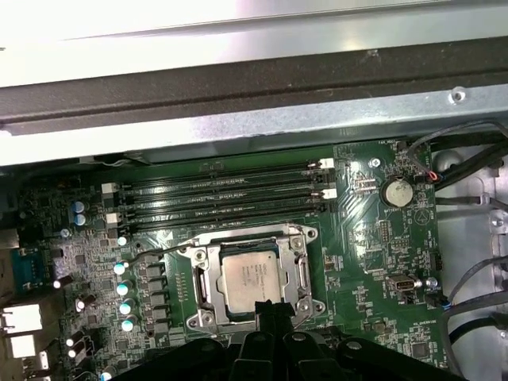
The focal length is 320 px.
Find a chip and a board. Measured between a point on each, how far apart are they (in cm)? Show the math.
Chip: at (251, 273), depth ≈ 22.3 cm
Board: at (371, 241), depth ≈ 23.4 cm
Gap across the image ≈ 9.2 cm
Depth gap = 23.4 - 22.3 = 1.1 cm
Straight-line distance = √(gap across the image² + depth gap²) = √(9.2² + 1.1²) = 9.3 cm
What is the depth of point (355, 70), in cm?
7.8
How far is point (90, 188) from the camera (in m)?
0.225
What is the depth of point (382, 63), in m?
0.078
